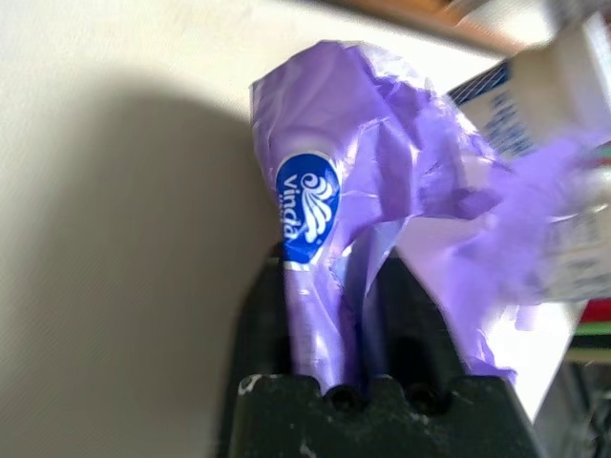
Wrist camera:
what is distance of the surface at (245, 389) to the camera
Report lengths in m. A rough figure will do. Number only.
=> 0.06
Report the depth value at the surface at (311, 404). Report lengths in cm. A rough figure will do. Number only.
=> 6
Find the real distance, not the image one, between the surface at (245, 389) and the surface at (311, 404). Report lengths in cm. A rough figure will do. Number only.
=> 1
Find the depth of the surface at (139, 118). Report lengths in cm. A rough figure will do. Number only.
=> 11
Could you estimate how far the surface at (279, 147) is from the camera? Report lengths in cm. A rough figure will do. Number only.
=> 9
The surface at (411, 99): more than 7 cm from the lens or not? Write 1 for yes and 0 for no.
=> 1
